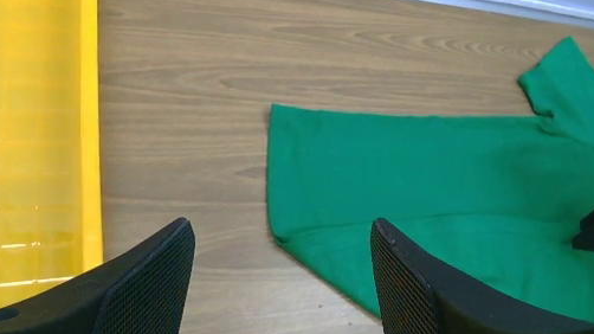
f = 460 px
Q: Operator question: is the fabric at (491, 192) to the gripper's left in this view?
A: no
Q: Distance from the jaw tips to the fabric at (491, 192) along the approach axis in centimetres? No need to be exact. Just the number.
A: 22
